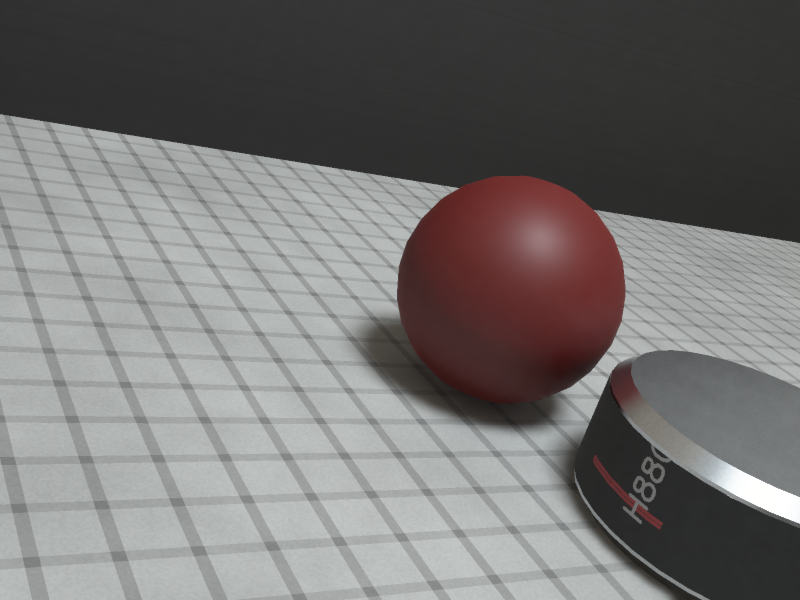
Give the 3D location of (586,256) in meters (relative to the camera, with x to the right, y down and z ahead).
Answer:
(0.050, -0.012, 0.263)

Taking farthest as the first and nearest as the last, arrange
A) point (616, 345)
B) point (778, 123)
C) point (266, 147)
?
point (778, 123), point (266, 147), point (616, 345)

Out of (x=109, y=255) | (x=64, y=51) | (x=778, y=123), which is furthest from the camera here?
(x=778, y=123)

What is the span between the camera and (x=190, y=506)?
20.5 centimetres

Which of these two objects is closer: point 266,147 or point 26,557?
point 26,557

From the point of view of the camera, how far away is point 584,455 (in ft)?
0.839

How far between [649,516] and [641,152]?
52.0cm

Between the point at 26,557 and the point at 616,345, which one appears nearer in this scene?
the point at 26,557

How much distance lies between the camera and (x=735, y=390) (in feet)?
0.868

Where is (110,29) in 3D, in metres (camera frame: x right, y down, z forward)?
(-0.149, -0.139, 0.505)

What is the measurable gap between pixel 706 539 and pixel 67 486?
0.455ft

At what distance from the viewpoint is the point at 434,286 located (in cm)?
26.6

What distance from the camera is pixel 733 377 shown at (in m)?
0.274

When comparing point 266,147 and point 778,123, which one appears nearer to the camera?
point 266,147

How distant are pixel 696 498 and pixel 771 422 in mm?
44

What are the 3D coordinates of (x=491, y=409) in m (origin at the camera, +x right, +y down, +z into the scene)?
(0.027, 0.032, 0.291)

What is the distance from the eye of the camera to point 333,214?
1.375 feet

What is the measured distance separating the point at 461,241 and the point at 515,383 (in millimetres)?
42

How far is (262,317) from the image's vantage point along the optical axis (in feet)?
0.990

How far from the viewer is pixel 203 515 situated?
20.4cm

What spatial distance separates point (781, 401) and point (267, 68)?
37.2cm

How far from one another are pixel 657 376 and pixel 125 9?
0.365m

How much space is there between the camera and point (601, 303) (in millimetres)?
265
